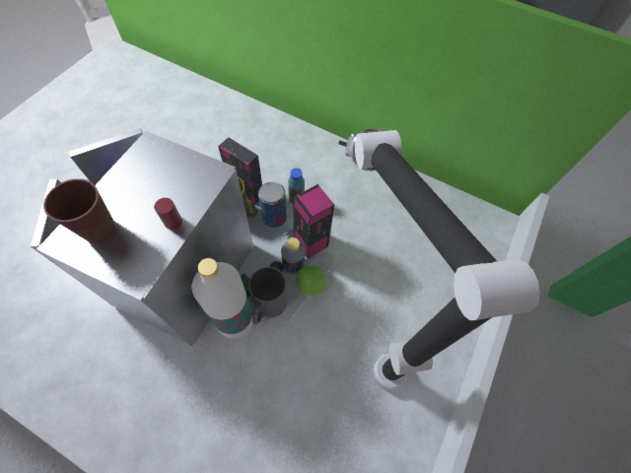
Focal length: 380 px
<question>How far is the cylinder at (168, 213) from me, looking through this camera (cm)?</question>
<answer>60.0 cm.</answer>
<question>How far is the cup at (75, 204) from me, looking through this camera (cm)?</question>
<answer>60.5 cm.</answer>
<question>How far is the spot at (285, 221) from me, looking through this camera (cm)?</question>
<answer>101.9 cm.</answer>
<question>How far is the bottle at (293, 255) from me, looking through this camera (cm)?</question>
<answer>87.8 cm.</answer>
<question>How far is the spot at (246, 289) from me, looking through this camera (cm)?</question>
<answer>88.9 cm.</answer>
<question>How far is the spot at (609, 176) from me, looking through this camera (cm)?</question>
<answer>198.9 cm.</answer>
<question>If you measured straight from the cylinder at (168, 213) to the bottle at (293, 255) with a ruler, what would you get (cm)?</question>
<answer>34.2 cm.</answer>
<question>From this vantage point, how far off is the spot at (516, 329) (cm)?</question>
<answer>158.4 cm.</answer>
